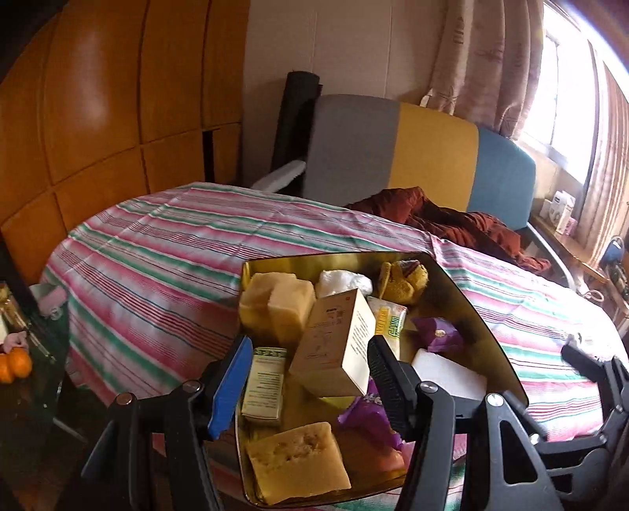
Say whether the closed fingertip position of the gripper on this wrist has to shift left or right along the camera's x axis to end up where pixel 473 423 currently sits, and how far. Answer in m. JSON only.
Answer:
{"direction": "right", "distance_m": 0.057}

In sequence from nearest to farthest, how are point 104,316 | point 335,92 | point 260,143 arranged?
point 104,316, point 335,92, point 260,143

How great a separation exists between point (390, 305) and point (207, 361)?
23.1 centimetres

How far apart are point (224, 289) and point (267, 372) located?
0.17 meters

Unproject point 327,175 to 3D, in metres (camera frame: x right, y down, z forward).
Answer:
(0.082, -0.444, 1.023)

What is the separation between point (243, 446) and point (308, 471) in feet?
0.17

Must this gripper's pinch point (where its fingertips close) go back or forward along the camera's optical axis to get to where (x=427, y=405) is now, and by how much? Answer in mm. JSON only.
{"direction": "back", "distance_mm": 64}

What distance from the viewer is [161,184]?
81.3cm

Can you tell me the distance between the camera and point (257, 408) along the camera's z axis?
176 millimetres

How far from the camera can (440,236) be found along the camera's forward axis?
22.41 inches

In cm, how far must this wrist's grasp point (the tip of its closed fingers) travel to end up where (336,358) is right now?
6.1

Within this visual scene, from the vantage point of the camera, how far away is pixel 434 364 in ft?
0.73

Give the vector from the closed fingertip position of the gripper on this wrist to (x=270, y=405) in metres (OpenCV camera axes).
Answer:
(-0.032, 0.073, 0.048)

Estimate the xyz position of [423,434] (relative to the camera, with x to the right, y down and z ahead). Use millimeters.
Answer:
(33, 46, 53)

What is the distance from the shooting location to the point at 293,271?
329 millimetres

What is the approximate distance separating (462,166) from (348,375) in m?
1.06

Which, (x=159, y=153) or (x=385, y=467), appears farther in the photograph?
(x=159, y=153)

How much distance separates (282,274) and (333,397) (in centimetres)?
14.6

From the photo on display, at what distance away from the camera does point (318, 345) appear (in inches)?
7.92

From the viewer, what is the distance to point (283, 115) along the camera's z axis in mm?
1013

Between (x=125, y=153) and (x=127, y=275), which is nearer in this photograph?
(x=127, y=275)

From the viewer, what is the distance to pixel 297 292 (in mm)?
246

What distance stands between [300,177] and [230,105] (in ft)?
2.04

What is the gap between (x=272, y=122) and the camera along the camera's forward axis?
120.3 centimetres

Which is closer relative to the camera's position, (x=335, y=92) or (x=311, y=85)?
(x=311, y=85)

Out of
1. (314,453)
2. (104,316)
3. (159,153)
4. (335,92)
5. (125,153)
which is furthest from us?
(335,92)

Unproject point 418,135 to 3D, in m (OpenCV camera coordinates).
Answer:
(0.466, -0.595, 0.835)
